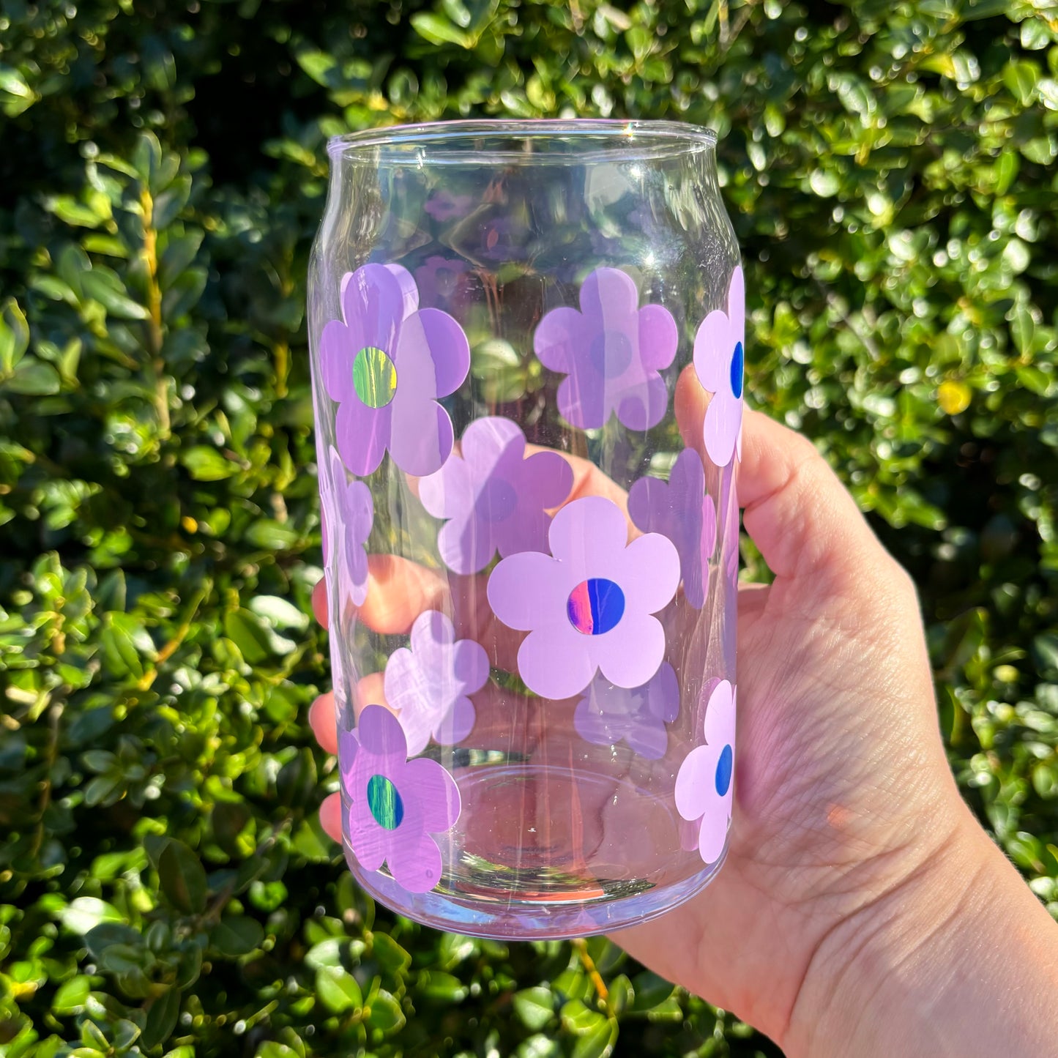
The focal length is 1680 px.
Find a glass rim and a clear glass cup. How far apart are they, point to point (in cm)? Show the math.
Glass rim: pixel (527, 130), depth ≈ 26.5 cm
Clear glass cup: pixel (531, 514), depth ≈ 27.1 cm
Gap across the image ≈ 6.0 cm
Depth gap = 27.1 - 26.5 = 0.6 cm
Distance = sqrt(gap across the image^2 + depth gap^2) = sqrt(6.0^2 + 0.6^2) = 6.0 cm
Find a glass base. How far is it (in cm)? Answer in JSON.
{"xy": [548, 863], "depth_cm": 28.7}
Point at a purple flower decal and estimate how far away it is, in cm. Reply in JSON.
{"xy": [392, 373], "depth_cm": 26.8}
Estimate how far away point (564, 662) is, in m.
0.27
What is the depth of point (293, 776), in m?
0.33
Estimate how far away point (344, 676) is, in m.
0.29
